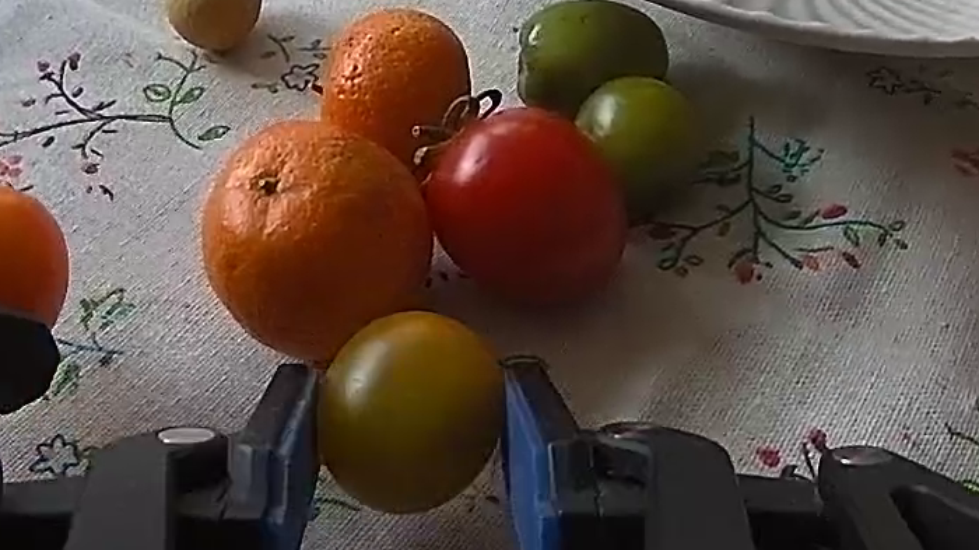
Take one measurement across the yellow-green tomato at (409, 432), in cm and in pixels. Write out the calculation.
Real span ≈ 2.8 cm
Endpoints: (409, 311), (409, 514)
Span in pixels = 514 - 311 = 203 px
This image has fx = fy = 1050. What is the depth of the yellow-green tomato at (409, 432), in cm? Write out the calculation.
Depth = focal length · real span / span in pixels = 1050 · 2.8 / 203 = 14.5 cm
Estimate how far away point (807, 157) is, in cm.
20.8
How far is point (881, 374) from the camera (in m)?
0.17
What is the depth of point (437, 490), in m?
0.14
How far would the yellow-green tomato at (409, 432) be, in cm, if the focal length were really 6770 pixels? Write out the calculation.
Depth = focal length · real span / span in pixels = 6770 · 2.8 / 203 = 93.4 cm
